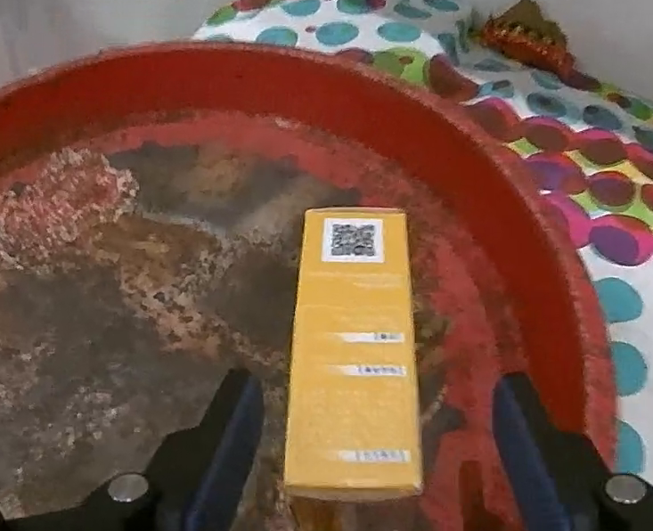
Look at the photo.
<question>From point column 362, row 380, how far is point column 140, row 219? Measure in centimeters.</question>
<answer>14.9 cm</answer>
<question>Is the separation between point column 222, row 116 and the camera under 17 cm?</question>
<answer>no</answer>
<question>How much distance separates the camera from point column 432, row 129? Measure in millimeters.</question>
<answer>224 mm</answer>
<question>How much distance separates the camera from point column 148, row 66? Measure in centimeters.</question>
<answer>26.6 cm</answer>
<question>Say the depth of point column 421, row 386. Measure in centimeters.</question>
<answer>17.9 cm</answer>
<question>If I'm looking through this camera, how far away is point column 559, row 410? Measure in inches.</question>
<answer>5.8 in</answer>
